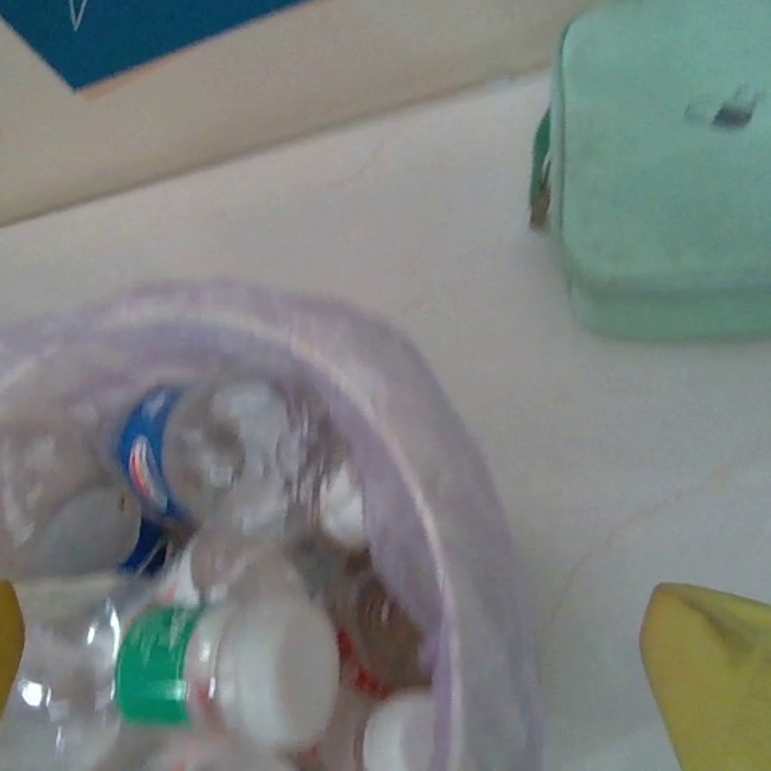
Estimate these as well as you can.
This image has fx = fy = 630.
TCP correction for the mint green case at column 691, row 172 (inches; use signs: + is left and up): [-9.1, 0.5]
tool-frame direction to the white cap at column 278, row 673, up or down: down
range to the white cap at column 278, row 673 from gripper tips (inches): 3.8
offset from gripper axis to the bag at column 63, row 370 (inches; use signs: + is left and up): [4.8, -2.0]
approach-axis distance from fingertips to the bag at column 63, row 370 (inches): 7.4
